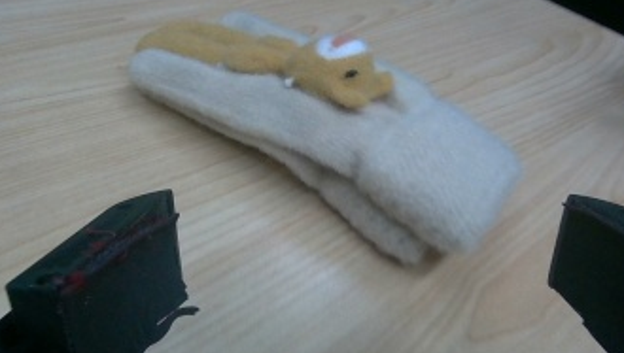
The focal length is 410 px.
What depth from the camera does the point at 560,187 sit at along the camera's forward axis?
0.693ft

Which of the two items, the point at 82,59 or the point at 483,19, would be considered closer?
the point at 82,59

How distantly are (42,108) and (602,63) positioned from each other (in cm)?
39.7

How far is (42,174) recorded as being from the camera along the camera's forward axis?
0.178 meters

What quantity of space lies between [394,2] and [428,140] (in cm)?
24.9

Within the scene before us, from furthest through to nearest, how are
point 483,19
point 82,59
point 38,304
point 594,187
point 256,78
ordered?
point 483,19
point 82,59
point 594,187
point 256,78
point 38,304

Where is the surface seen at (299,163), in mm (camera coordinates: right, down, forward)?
(-5, -5, 174)

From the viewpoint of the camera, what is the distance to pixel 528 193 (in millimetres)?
205

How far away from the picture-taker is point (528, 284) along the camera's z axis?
0.165 metres

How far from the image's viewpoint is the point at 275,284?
15.2 centimetres

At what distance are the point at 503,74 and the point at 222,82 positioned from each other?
0.211m

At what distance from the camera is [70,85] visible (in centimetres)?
22.5

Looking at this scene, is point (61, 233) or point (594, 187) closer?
point (61, 233)

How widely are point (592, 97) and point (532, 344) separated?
22.0 centimetres

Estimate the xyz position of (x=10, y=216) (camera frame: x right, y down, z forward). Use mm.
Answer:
(-116, 16, 161)

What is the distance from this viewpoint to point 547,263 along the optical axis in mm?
174

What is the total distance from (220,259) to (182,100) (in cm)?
8.2

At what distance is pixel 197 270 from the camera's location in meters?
0.153

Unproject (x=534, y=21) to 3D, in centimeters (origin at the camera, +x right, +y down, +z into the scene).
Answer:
(20.6, -14.3, 37.7)

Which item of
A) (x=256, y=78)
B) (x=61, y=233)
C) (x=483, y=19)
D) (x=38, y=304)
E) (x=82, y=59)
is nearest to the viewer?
(x=38, y=304)

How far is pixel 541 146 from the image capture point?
9.31 inches

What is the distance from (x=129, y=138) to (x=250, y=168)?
0.060 metres

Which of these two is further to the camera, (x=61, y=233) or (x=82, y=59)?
(x=82, y=59)
